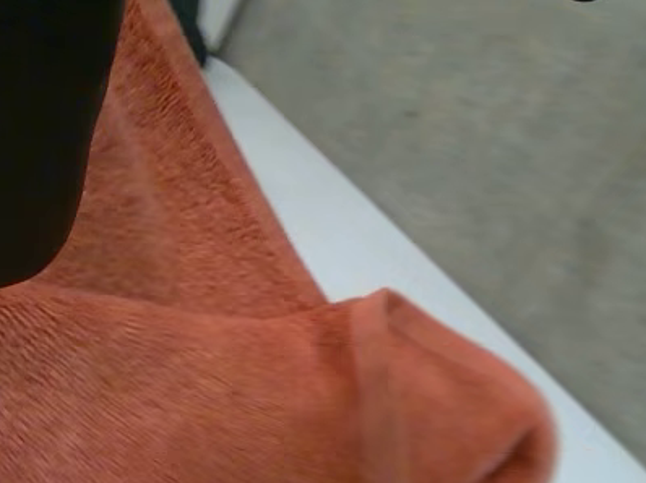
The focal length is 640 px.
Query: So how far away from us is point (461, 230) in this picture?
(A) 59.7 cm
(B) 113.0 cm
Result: (A) 59.7 cm
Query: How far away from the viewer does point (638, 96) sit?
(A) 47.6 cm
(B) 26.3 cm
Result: (A) 47.6 cm
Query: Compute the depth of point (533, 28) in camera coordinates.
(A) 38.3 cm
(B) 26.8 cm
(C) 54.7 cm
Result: (C) 54.7 cm
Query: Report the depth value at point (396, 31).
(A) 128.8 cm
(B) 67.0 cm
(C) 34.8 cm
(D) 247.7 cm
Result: (B) 67.0 cm
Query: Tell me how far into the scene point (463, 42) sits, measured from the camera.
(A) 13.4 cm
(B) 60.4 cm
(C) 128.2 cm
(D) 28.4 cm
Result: (B) 60.4 cm
